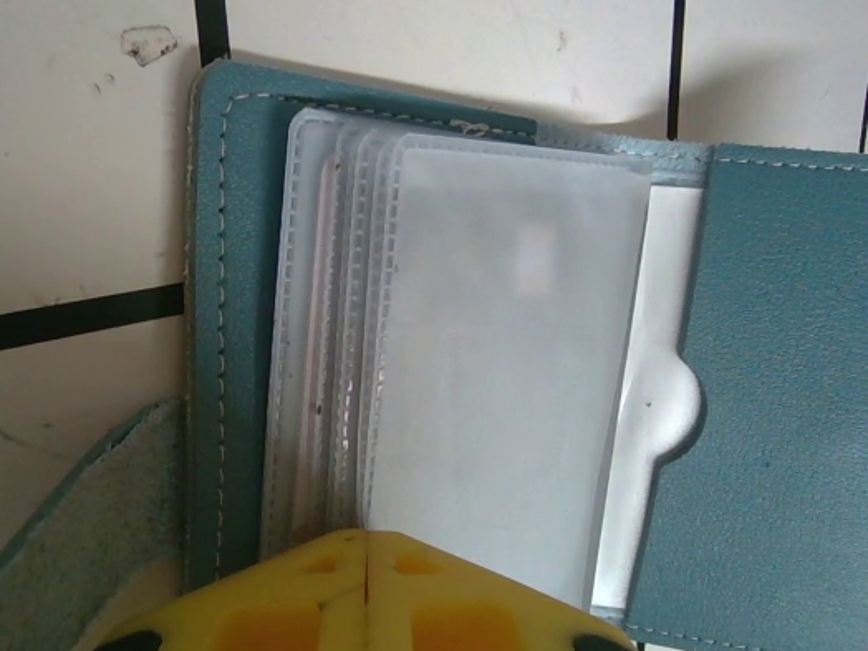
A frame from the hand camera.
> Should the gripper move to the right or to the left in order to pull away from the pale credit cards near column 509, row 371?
left
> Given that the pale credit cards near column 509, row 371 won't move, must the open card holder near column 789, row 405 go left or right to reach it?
left
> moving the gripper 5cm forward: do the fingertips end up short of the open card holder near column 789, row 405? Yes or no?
no
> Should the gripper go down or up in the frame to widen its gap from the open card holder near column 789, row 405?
down
